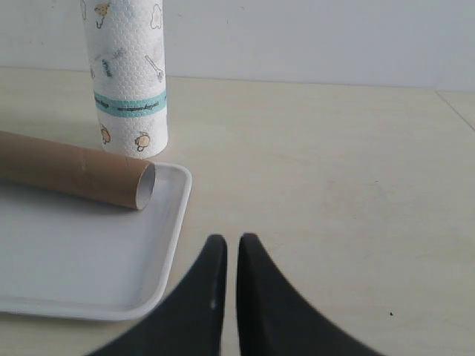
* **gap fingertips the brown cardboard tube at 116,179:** 10.2 inches
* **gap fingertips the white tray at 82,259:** 9.8 inches
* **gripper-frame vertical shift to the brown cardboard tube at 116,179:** down by 2.6 inches
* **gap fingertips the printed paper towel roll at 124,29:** 12.3 inches
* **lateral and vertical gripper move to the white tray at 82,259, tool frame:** left by 5.2 inches, then down by 4.7 inches
